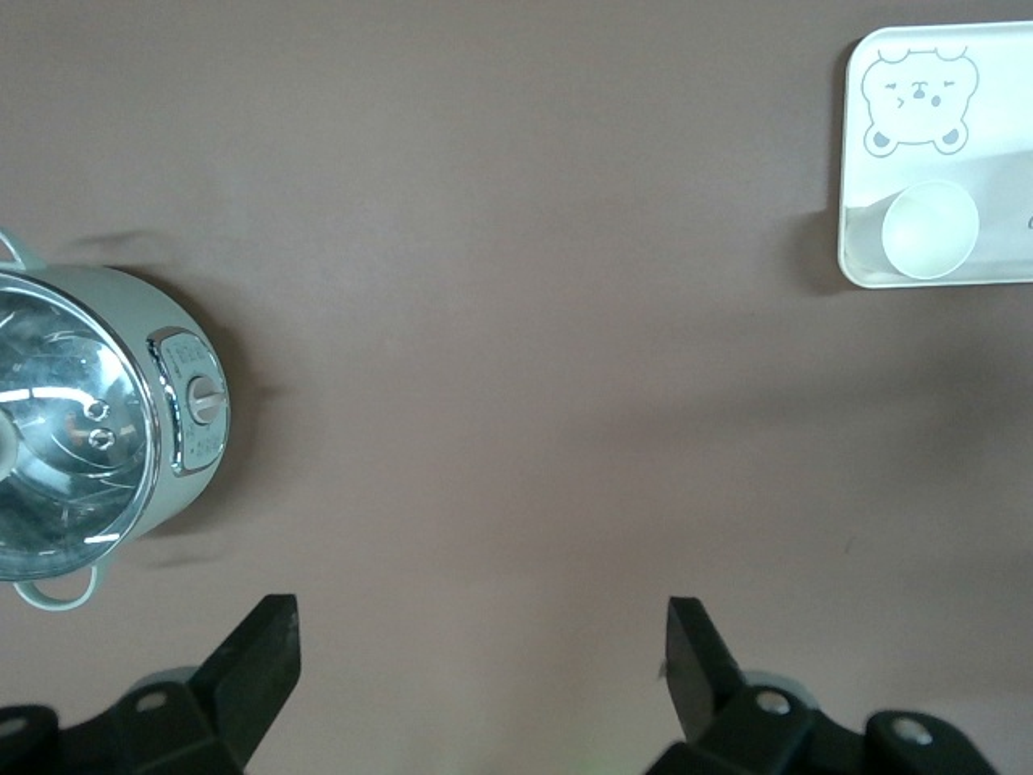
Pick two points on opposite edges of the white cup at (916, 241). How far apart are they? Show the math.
Actual size: about 7.6 cm
Opposite edges: (897, 193), (932, 279)
Size in the image = sqrt((932 - 897)^2 + (279 - 193)^2) = 93 px
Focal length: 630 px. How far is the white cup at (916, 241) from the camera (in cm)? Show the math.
Depth = focal length * actual size / size in the image = 630 * 7.6 / 93 = 51.5 cm
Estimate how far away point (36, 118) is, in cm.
55.4
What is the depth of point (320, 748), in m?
0.67
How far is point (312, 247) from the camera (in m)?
0.57
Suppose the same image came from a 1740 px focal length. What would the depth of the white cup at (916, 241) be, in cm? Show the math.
Depth = focal length * actual size / size in the image = 1740 * 7.6 / 93 = 142.2 cm
